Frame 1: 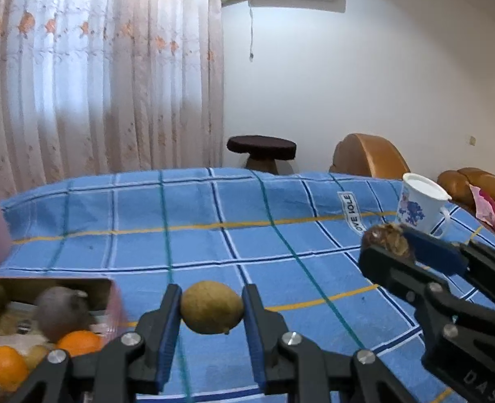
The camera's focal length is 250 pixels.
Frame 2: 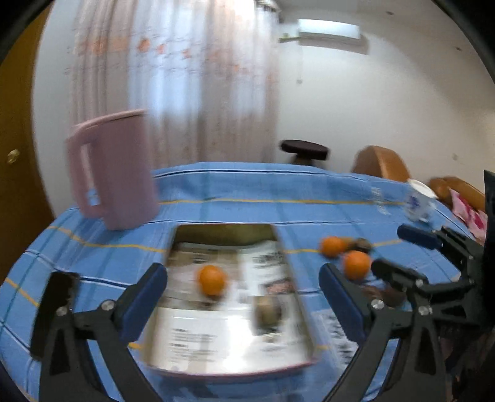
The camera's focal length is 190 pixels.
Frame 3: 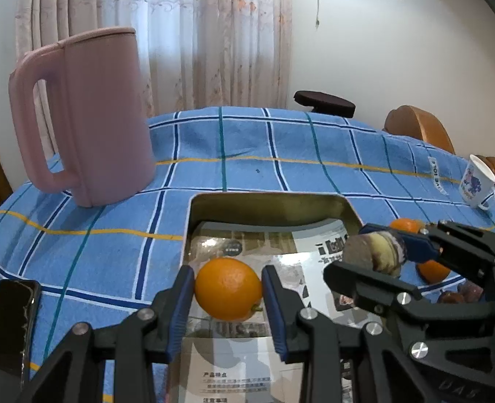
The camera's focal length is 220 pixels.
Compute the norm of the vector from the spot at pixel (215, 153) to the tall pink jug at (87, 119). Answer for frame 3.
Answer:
The real-world distance between the spot at pixel (215, 153) and the tall pink jug at (87, 119) is approximately 7.7 inches.
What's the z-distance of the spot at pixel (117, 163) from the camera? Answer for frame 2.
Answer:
The spot at pixel (117, 163) lies at roughly 10.2 inches from the camera.
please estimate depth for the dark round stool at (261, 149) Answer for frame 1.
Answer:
The depth of the dark round stool at (261, 149) is 79.4 inches.
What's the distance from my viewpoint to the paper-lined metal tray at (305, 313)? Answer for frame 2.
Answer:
From where the picture was taken, the paper-lined metal tray at (305, 313) is about 6.5 inches away.
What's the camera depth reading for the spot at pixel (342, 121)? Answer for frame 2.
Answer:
The z-distance from the camera to the spot at pixel (342, 121) is 81.7 inches.
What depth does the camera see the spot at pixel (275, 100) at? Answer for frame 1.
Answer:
The estimated depth of the spot at pixel (275, 100) from the camera is 94.4 inches.
